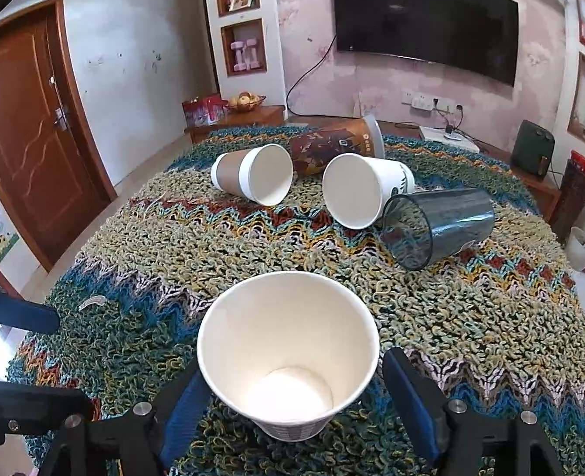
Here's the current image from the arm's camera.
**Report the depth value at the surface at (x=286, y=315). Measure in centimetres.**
The depth is 13.5 centimetres.

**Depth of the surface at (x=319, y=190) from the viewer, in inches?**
Maybe 13.3 inches.

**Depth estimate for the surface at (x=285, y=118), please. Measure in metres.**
1.657 metres, roughly.

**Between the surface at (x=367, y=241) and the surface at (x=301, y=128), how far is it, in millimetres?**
They're about 379 millimetres apart.

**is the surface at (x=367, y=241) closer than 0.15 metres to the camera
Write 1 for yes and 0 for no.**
0

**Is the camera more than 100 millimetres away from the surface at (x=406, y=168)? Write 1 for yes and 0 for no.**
1

